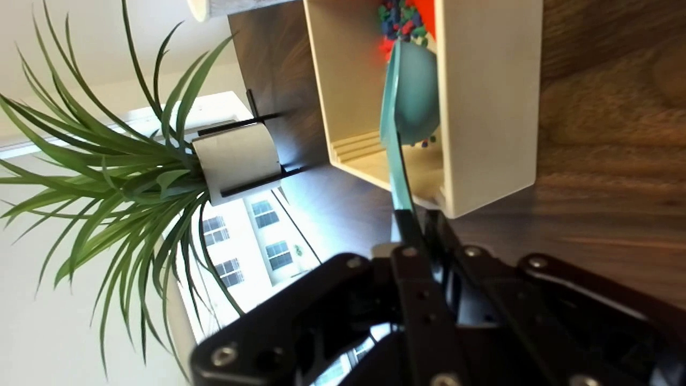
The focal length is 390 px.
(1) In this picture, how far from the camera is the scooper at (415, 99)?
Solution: 21.0 centimeters.
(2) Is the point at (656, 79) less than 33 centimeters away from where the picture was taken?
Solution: Yes.
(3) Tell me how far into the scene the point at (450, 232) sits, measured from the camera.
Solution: 14.4 centimeters.
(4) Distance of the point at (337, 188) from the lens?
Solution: 50.3 centimeters.
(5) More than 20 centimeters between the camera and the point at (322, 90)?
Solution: Yes.
